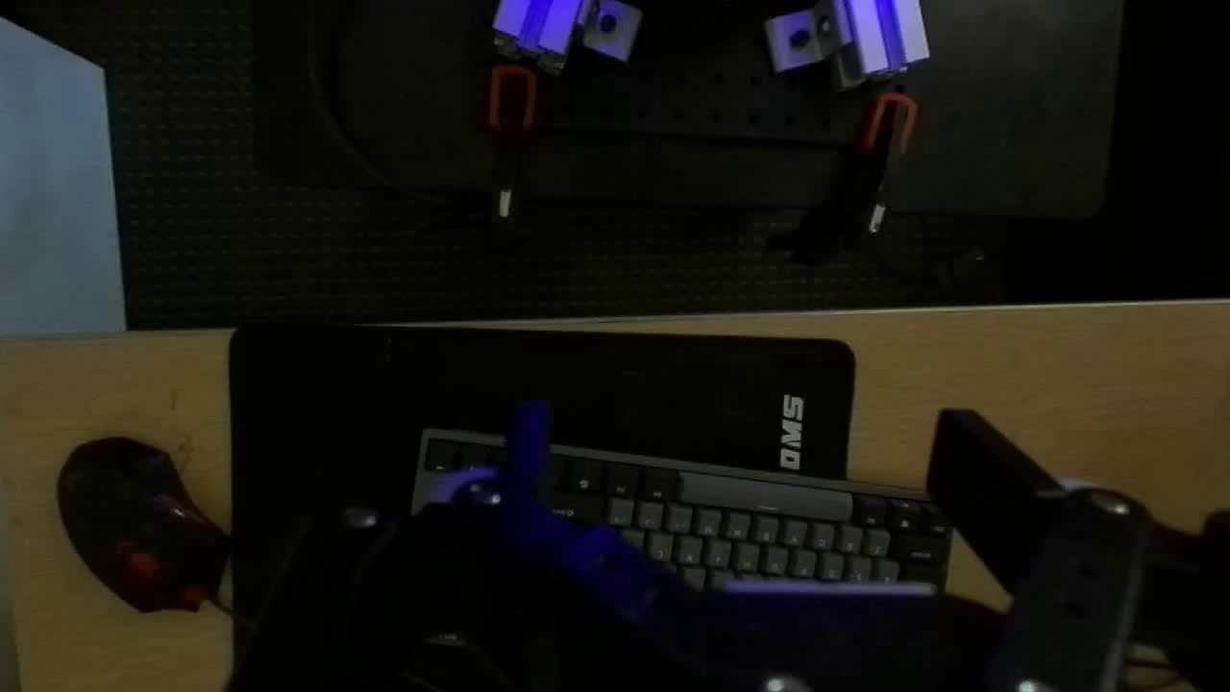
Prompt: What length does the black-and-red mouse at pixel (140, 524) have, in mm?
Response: 118 millimeters

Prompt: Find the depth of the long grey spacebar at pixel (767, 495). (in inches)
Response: 17.8 inches

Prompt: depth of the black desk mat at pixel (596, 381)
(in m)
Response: 0.456 meters

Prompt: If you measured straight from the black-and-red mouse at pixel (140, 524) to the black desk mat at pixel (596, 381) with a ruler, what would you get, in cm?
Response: 27.9 centimeters

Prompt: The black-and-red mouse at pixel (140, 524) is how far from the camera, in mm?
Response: 409 millimeters

